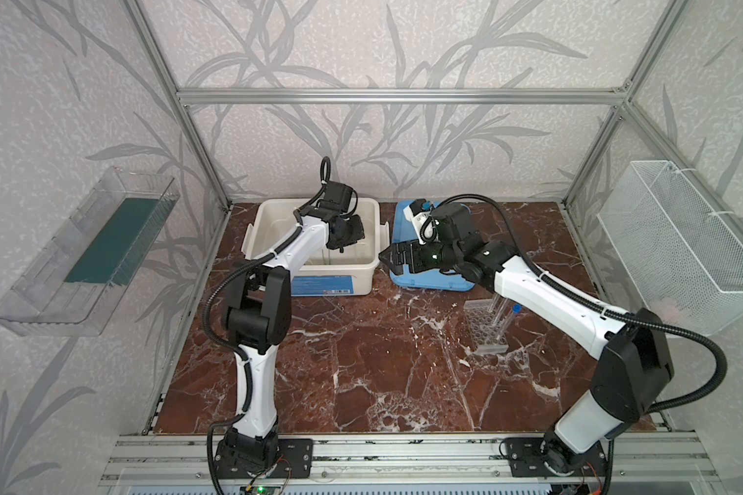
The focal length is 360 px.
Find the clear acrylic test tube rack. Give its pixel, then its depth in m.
(480, 315), 0.940 m
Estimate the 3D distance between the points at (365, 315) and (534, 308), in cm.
51.4
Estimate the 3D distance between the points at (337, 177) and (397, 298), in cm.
46.3
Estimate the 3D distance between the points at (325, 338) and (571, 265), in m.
0.749
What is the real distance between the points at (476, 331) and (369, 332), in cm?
27.5
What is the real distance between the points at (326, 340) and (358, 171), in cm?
55.3
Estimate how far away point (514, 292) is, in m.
0.565
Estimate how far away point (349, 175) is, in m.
1.205
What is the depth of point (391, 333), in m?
0.937
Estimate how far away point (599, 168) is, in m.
1.123
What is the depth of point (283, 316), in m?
0.575
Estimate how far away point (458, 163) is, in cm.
117.7
